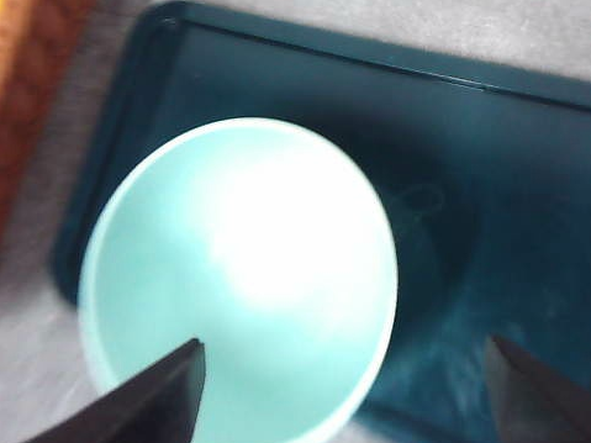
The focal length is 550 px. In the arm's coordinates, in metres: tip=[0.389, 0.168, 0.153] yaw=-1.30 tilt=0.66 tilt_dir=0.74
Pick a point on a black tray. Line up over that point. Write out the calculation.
Black tray: at (534, 189)
Going straight down, the gripper lands at: (432, 349)
Offset right in the picture ≈ 0.043 m
Offset up in the picture ≈ 0.064 m
Picture right, in the arm's axes = (cos(yaw), sin(yaw)) = (cos(-1.30), sin(-1.30)) = (0.267, -0.964)
Picture up, in the arm's axes = (-sin(yaw), cos(yaw)) = (0.964, 0.267)
Move = offset right × picture right + offset up × picture up = 0.043 × (0.267, -0.964) + 0.064 × (0.964, 0.267) = (0.073, -0.024) m
New position = tip + move = (0.389, 0.168) + (0.073, -0.024) = (0.462, 0.144) m
Distance to move = √(0.073² + (-0.024)²) = 0.077 m
Lined up before the move (within 0.02 m)? 0.077 ≥ 0.02, so no
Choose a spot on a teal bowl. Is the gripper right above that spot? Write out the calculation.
Teal bowl: at (243, 241)
Going straight down, the gripper lands at: (432, 349)
Offset right in the picture ≈ -0.083 m
Offset up in the picture ≈ 0.046 m
Picture right, in the arm's axes = (cos(yaw), sin(yaw)) = (cos(-1.30), sin(-1.30)) = (0.267, -0.964)
Picture up, in the arm's axes = (-sin(yaw), cos(yaw)) = (0.964, 0.267)
Move = offset right × picture right + offset up × picture up = -0.083 × (0.267, -0.964) + 0.046 × (0.964, 0.267) = (0.022, 0.092) m
New position = tip + move = (0.389, 0.168) + (0.022, 0.092) = (0.411, 0.260) m
Distance to move = √(0.022² + 0.092²) = 0.095 m
Lined up (within 0.02 m)? 0.095 ≥ 0.02, so no
